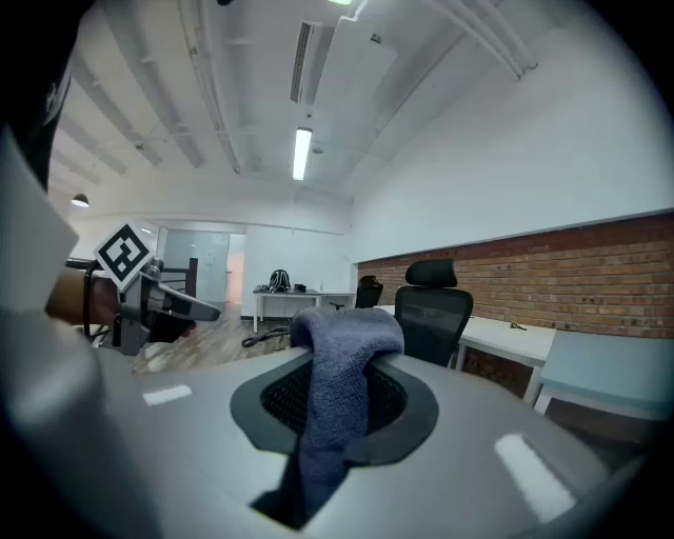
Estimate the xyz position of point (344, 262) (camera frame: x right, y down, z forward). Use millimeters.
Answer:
(85, -159, 3752)

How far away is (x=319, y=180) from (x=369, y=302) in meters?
2.888

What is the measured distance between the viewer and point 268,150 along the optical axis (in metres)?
2.442

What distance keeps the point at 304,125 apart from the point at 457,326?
297.9 centimetres

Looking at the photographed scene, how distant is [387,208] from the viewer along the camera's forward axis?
7.948 feet

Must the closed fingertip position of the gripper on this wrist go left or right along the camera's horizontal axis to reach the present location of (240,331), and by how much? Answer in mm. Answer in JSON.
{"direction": "left", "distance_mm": 1770}

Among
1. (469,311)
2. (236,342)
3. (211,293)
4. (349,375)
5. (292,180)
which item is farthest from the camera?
(211,293)

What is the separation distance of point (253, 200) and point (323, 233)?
178.7cm

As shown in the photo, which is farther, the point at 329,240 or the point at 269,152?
the point at 329,240

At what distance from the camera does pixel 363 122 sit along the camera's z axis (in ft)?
5.729

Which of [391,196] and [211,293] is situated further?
[211,293]

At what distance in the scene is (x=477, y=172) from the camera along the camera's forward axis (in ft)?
3.323

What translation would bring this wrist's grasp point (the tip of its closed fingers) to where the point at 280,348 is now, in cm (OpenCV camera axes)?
(-85.3, 107.7, 192.9)

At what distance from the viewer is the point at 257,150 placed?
2414 mm

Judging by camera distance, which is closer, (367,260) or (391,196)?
(391,196)

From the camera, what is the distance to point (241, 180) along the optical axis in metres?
3.050

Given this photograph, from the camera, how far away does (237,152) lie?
2.391m

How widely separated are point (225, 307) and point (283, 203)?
3.158m

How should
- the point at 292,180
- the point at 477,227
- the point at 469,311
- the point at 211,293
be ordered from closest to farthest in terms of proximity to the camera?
the point at 469,311 < the point at 477,227 < the point at 292,180 < the point at 211,293

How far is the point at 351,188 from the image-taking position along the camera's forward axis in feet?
11.146

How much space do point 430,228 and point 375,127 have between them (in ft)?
5.500

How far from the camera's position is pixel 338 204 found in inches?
147.81

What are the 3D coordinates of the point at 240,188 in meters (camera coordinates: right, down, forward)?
(-2.294, -1.835, 3.041)

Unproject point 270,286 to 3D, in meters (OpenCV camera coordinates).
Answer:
(-1.244, 0.307, 2.631)

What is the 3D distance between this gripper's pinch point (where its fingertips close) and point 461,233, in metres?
1.641

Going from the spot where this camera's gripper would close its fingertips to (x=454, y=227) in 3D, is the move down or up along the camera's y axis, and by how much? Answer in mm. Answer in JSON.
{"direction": "up", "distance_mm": 452}

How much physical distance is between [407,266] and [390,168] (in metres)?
1.651
